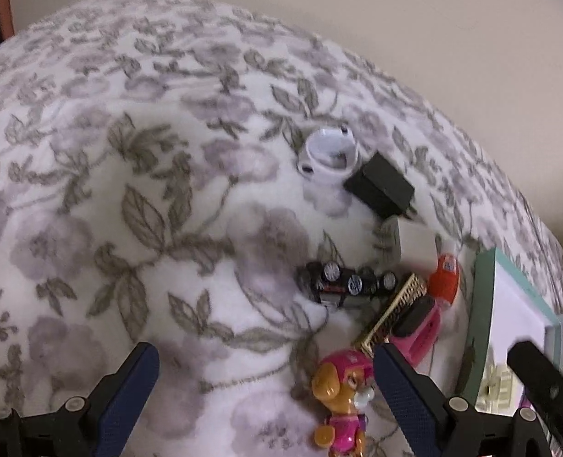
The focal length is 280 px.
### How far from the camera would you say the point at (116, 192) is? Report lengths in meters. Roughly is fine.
0.18 m

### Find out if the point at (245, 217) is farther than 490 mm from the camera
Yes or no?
no

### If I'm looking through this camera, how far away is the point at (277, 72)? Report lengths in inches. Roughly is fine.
12 in

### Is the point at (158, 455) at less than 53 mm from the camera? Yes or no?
no

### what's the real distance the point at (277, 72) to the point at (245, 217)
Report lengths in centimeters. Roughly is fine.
21 cm

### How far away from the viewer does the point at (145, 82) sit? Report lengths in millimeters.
248 mm

